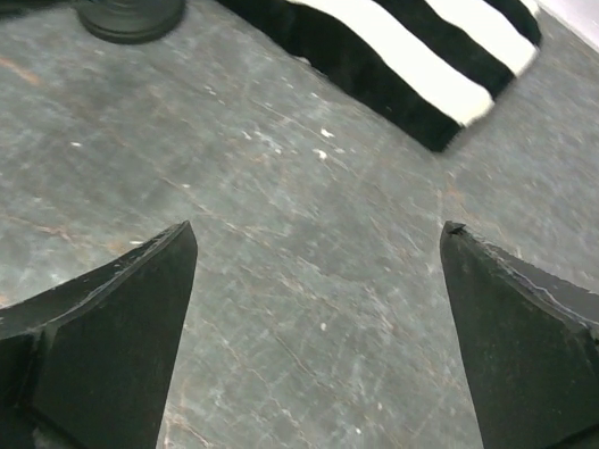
The left/right displacement of the black stand located at <139, 11> relative to the tool tip is 18.2 cm left.
The along-axis distance from the fingertips to the black stand located at <139, 11> works out to 35.6 cm.
